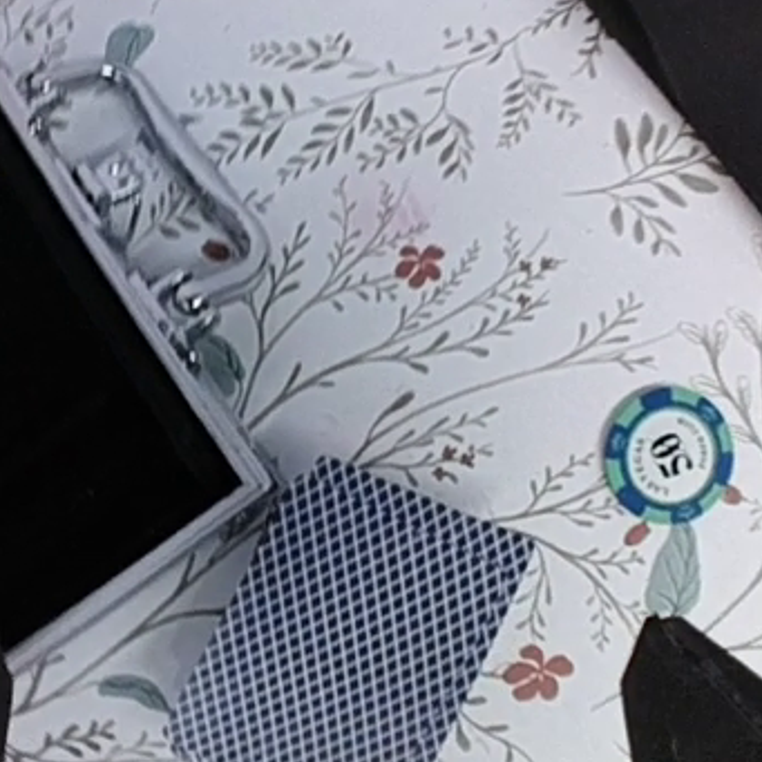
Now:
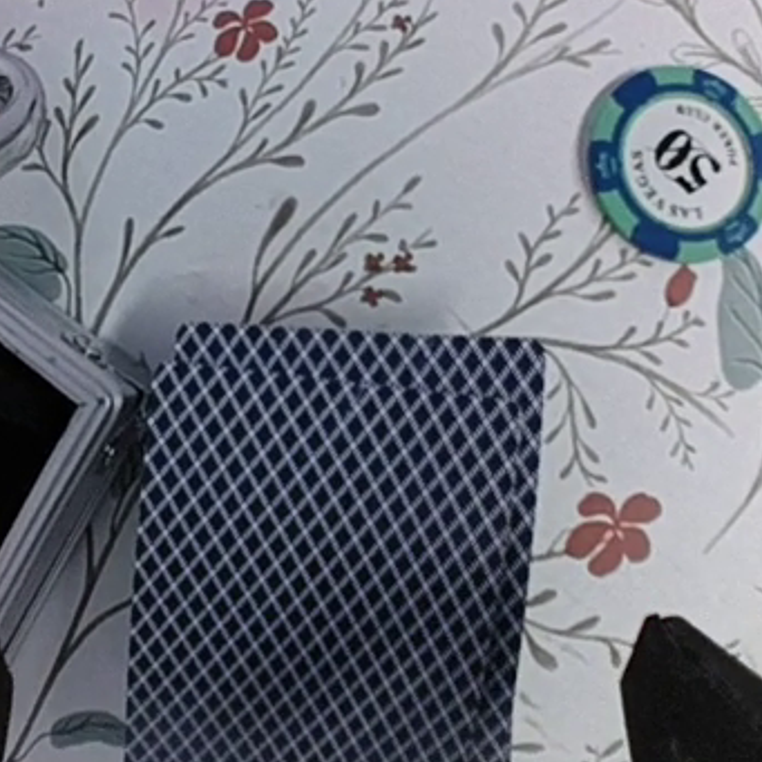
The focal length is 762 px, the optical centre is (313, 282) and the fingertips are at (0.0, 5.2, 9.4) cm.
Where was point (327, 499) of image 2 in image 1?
[371, 591]
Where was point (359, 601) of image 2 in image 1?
[367, 659]
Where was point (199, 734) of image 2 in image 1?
[230, 711]
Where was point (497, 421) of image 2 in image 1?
[490, 580]
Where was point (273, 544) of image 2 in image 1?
[328, 607]
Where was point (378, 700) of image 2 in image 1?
[355, 725]
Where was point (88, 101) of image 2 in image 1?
[296, 270]
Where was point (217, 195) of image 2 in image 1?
[364, 371]
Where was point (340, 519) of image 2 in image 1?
[375, 606]
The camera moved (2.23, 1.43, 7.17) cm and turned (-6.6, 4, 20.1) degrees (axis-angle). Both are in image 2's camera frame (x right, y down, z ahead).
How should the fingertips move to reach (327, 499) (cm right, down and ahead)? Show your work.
Match in image 1: (371, 591)
Lens distortion: too large to triangulate
Depth by eye ≈ 12.0 cm
Right of the camera = (x - centre x) × depth / focal length = (327 - 313) × 12.0 / 762 = 0.2 cm
Down from the camera = (y - centre y) × depth / focal length = (499 - 282) × 12.0 / 762 = 3.4 cm
Offset = (right, down, depth) - fingertips = (0.2, 3.4, 12.0) - (0.0, 5.2, 9.4) = (0.2, -1.8, 2.6) cm
Between the fingers? no
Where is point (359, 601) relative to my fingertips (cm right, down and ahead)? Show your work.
Match in image 1: (367, 659)
Lens distortion: too large to triangulate
Depth by eye ≈ 11.7 cm
Right of the camera ≈ 0.7 cm
Down from the camera ≈ 5.2 cm
Offset = (right, down, depth) - fingertips = (0.7, 5.2, 11.7) - (0.0, 5.2, 9.4) = (0.7, 0.0, 2.3) cm
Between the fingers? no
